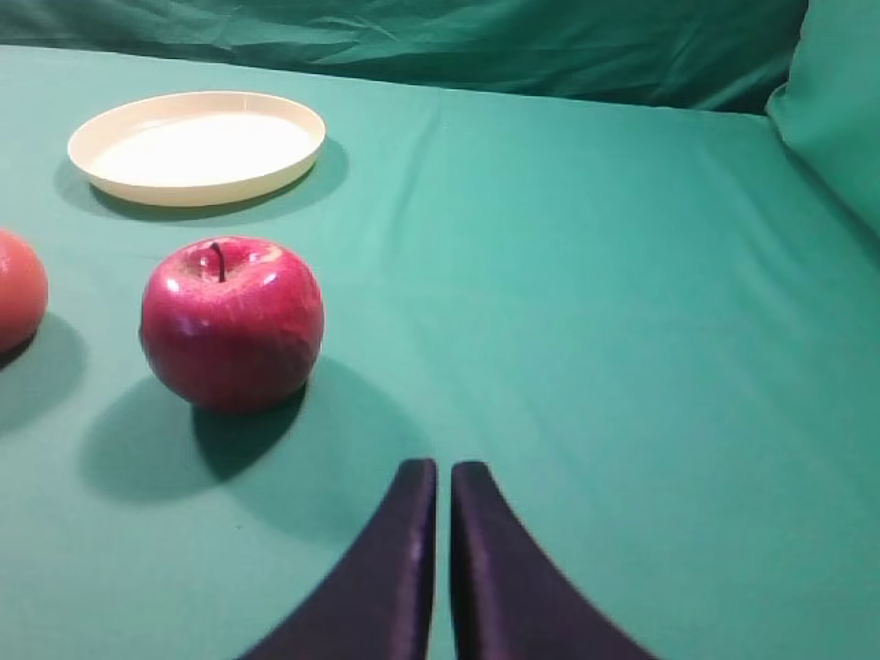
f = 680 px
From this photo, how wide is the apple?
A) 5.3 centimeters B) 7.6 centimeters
B
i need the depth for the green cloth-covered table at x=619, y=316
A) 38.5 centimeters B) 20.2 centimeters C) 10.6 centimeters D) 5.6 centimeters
A
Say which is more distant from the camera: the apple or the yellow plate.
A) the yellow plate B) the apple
A
